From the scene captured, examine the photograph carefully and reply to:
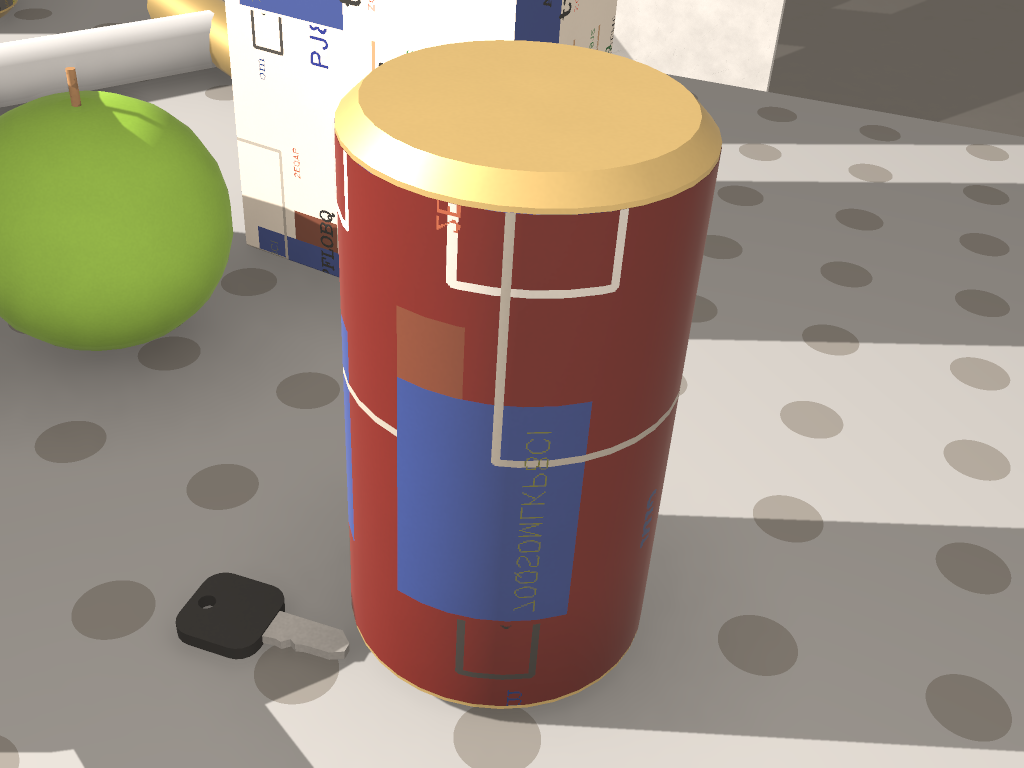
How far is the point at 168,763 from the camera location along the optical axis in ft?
0.74

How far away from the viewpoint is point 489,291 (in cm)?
17.8

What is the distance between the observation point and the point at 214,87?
509mm

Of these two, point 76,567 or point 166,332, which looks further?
point 166,332

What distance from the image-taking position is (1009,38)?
3533 millimetres

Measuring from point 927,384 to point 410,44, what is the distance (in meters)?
0.18

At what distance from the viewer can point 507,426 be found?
19.3 centimetres

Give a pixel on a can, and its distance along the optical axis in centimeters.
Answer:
(513, 354), 18.4 centimeters

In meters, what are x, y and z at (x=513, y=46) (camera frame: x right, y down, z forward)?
(0.000, -0.063, 0.214)

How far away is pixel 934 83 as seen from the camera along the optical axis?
3.17 m

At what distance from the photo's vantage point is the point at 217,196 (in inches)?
12.69

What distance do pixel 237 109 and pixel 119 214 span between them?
3.23 inches

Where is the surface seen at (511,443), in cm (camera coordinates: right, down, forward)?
(0.0, 1.0, 19.5)

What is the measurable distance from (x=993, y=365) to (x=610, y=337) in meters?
0.22

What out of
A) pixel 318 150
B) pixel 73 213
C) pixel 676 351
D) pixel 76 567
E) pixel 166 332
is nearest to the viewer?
pixel 676 351

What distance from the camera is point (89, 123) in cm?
30.3

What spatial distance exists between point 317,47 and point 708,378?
0.498ft

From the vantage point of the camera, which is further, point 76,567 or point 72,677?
point 76,567
